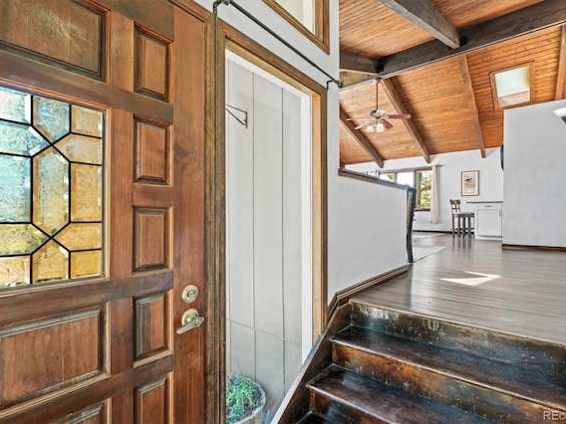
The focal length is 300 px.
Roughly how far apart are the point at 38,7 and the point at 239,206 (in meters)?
1.63

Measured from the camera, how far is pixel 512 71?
257 inches

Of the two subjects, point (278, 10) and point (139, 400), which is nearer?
point (139, 400)

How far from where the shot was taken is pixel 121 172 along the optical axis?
1014mm

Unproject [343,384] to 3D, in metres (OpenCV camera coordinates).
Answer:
(0.37, 1.05, 1.84)

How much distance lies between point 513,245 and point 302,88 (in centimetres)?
543

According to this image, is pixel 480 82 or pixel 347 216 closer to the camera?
pixel 347 216

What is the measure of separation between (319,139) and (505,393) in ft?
5.66

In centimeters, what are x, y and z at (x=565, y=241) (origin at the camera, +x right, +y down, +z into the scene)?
(468, 49, 491)

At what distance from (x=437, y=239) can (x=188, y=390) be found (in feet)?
24.9

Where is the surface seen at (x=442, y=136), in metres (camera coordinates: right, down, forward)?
(4.74, -2.23, 8.87)

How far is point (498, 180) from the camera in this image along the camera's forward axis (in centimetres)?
867

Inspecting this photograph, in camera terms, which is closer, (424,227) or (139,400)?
(139,400)

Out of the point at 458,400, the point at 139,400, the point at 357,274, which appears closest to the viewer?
the point at 139,400

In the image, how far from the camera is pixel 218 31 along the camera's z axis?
135 centimetres

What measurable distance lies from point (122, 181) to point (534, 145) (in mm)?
6493

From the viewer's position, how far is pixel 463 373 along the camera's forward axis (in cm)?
158

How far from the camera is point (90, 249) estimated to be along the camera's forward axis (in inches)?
38.3

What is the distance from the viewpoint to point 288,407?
1.75 metres

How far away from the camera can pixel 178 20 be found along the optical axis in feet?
3.88

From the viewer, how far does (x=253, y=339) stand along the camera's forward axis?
8.15 feet

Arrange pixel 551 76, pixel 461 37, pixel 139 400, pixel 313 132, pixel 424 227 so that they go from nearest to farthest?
pixel 139 400, pixel 313 132, pixel 461 37, pixel 551 76, pixel 424 227

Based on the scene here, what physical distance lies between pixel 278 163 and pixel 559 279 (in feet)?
9.76
